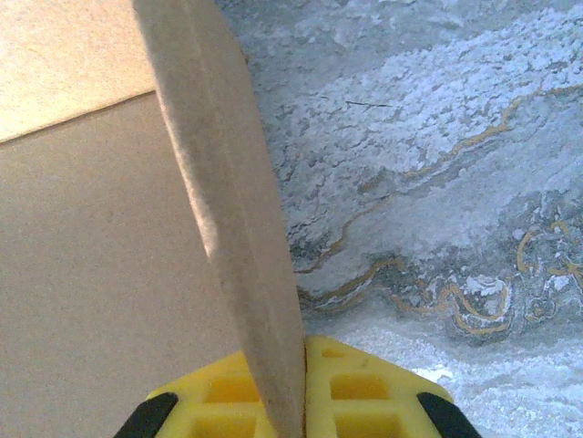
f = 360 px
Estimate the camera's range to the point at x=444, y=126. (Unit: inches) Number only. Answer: 4.4
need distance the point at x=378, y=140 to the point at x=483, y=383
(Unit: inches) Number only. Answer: 3.6
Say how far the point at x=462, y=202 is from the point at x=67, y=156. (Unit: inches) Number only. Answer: 5.1
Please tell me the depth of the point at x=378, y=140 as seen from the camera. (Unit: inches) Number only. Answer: 4.5
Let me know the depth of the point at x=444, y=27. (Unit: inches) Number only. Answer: 4.2
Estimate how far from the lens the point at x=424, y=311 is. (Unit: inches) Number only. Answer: 4.7
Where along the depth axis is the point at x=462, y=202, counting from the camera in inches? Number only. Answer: 4.5
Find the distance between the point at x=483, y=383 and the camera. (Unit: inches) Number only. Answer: 4.8
